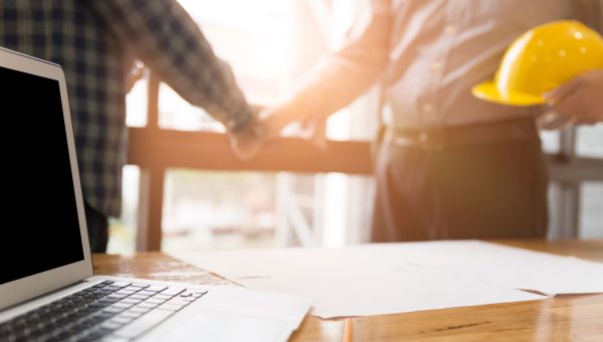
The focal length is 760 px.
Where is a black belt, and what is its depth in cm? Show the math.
Location: (463, 134)
Endpoints: (383, 138), (536, 130)
Apparent size = sqrt((536 - 383)**2 + (138 - 130)**2) = 153 px
Actual size ~ 34.4 cm
Depth = focal length * actual size / apparent size = 760 * 34.4 / 153 = 170.9 cm
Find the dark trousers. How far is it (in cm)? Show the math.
Location: (460, 192)
Endpoints: (376, 196), (545, 186)
Apparent size = sqrt((545 - 376)**2 + (196 - 186)**2) = 169 px
Actual size ~ 38.6 cm
Depth = focal length * actual size / apparent size = 760 * 38.6 / 169 = 173.6 cm
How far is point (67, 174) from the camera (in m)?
1.03
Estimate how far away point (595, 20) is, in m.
1.70
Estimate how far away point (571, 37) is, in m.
1.38
